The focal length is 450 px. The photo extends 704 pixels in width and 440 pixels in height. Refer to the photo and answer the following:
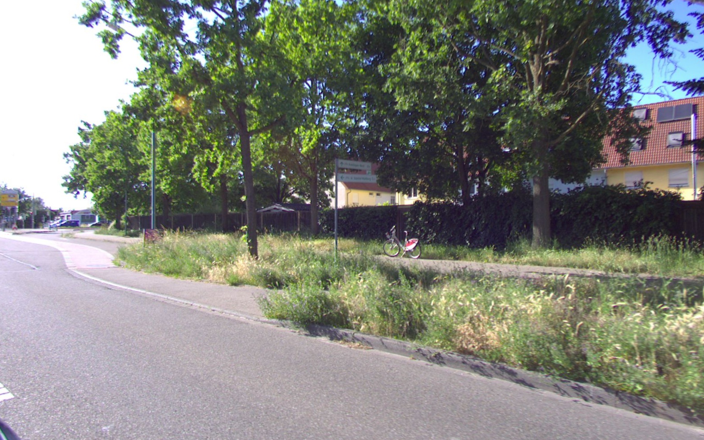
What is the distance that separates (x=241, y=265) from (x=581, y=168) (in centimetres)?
1321

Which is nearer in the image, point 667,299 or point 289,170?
point 667,299

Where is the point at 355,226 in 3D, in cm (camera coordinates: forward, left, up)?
(2480, -21, -33)

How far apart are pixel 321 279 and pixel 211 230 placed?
1113 inches

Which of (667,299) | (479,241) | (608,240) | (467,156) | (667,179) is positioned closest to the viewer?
(667,299)

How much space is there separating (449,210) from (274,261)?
36.5ft

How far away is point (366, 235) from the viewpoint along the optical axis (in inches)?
963

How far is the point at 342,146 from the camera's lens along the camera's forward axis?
22.7 m

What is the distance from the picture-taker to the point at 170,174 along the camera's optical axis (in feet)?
100

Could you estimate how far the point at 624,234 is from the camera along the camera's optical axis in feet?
53.9

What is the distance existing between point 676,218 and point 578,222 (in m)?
3.12

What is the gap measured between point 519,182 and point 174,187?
23.4 m

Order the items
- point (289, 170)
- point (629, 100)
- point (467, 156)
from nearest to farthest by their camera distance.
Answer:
1. point (629, 100)
2. point (467, 156)
3. point (289, 170)

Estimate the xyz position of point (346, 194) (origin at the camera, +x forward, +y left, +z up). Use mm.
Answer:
(55833, 677, 3087)

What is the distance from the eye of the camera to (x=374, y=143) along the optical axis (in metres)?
19.0

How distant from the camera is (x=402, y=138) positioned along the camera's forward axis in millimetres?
18399

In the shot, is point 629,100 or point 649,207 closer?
point 629,100

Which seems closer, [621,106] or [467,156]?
[621,106]

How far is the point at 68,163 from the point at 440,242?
44.8 m

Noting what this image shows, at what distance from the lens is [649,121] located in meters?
14.4

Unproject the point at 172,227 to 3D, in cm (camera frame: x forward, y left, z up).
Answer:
(4284, 1724, -69)

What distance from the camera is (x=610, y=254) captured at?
580 inches

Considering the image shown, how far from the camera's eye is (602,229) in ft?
54.7
